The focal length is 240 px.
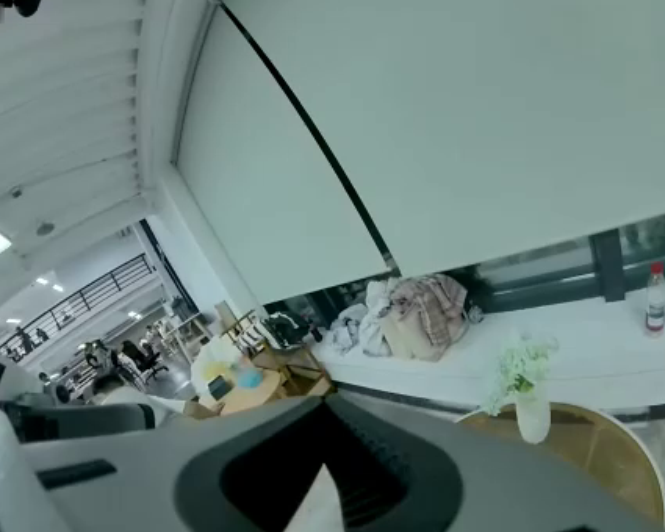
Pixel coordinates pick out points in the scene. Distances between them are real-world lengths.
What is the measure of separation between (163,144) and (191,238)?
0.998m

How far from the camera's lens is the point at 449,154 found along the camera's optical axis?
731 millimetres

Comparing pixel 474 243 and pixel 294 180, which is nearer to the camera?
pixel 474 243

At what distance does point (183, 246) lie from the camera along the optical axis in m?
2.624

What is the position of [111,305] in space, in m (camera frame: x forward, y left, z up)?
(3.858, 4.691, -0.791)

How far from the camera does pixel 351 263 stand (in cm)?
127.3

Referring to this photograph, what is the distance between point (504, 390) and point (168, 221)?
11.130 ft

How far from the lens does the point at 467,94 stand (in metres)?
0.600

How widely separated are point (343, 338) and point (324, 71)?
1407 millimetres

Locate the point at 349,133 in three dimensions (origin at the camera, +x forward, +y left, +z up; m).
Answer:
(0.927, -0.074, 0.555)

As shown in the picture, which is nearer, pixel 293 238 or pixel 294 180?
pixel 294 180

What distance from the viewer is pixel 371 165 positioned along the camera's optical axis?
94.1cm

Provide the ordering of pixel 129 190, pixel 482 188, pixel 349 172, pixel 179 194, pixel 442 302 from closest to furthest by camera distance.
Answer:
pixel 482 188 → pixel 442 302 → pixel 349 172 → pixel 179 194 → pixel 129 190

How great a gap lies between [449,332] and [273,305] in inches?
76.62

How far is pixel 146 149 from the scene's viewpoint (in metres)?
1.850

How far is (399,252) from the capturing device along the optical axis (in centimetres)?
106.0

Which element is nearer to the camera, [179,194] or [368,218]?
[368,218]

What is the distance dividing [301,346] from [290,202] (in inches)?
38.69

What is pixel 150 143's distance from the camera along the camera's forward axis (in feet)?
5.721

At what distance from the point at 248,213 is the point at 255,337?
91.4 cm

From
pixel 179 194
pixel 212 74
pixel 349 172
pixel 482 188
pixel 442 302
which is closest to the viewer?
pixel 482 188

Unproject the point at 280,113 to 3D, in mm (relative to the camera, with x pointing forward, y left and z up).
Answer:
(1082, 257, 780)

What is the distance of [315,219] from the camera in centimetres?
129.3
